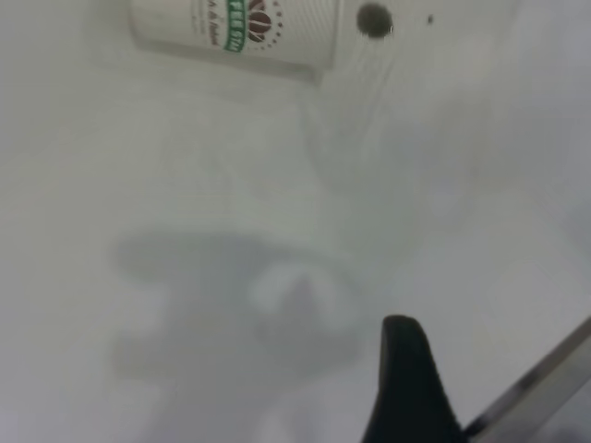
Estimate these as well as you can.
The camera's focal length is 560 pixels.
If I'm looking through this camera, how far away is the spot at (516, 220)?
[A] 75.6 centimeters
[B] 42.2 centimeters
[B] 42.2 centimeters
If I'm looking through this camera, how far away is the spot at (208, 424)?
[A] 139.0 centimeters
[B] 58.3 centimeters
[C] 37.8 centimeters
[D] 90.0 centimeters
[C] 37.8 centimeters
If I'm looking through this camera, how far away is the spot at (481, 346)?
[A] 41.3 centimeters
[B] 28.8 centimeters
[A] 41.3 centimeters
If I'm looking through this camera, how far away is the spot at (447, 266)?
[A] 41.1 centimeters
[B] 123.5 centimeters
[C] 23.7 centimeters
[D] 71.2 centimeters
[A] 41.1 centimeters
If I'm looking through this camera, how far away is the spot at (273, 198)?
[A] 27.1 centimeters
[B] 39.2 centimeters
[B] 39.2 centimeters
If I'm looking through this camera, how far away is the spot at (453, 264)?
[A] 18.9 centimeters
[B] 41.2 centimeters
[B] 41.2 centimeters
